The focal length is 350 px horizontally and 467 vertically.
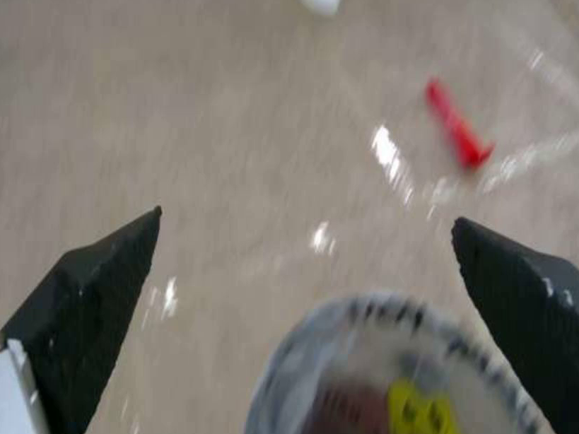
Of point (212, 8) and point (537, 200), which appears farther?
point (212, 8)

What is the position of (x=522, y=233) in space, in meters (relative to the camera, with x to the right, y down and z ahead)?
(0.440, 0.024, 0.662)

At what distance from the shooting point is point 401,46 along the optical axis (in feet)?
3.08

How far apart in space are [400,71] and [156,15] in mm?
692

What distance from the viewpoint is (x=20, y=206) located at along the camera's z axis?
0.67 m

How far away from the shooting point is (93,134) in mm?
762

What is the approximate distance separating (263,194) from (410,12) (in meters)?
0.66

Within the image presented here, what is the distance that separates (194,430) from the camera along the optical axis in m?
0.50

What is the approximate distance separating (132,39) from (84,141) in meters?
0.30

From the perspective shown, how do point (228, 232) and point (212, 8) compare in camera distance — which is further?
point (212, 8)

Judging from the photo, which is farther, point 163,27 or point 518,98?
point 163,27

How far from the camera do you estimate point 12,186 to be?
68.9 cm

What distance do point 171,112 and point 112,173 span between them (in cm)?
17.4

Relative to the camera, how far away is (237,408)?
513 mm

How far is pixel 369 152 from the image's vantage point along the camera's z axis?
754 millimetres

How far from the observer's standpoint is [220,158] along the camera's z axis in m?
0.74

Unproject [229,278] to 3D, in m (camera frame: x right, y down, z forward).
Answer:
(-0.106, 0.081, 0.607)

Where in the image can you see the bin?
[385,373]
